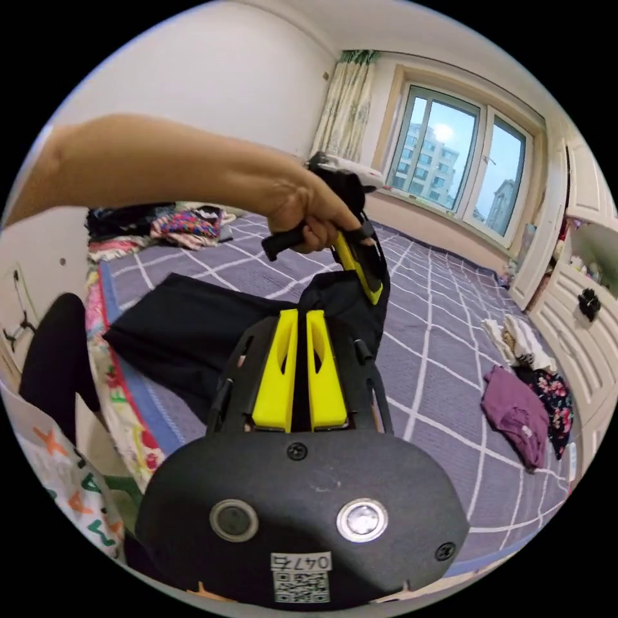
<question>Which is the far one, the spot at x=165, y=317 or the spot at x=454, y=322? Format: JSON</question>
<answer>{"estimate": "spot at x=454, y=322"}</answer>
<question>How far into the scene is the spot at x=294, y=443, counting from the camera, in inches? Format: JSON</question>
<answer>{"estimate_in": 1.9}</answer>
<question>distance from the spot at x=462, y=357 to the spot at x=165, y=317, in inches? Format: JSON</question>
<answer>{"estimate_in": 32.7}</answer>
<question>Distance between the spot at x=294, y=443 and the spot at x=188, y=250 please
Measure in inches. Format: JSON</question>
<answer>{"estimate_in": 32.0}</answer>
